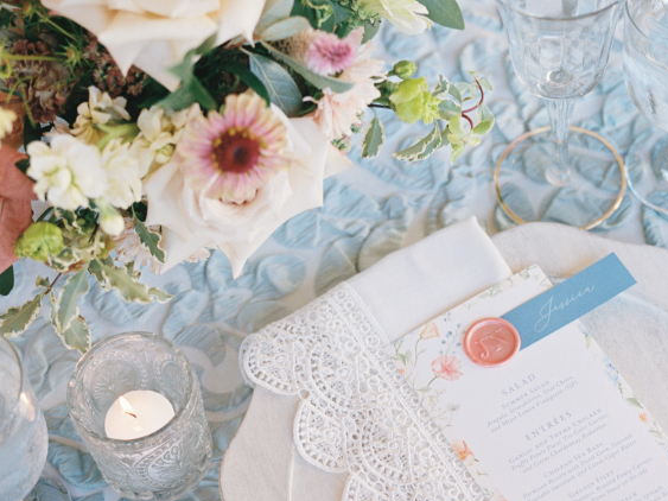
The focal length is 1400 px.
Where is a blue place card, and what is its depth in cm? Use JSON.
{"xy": [570, 299], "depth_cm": 73.0}
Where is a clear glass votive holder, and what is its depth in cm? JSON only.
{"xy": [150, 451], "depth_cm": 69.0}
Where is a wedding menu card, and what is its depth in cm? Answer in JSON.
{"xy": [590, 486], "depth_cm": 68.9}
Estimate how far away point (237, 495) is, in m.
0.69
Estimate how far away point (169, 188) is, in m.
0.57
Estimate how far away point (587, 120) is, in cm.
83.4
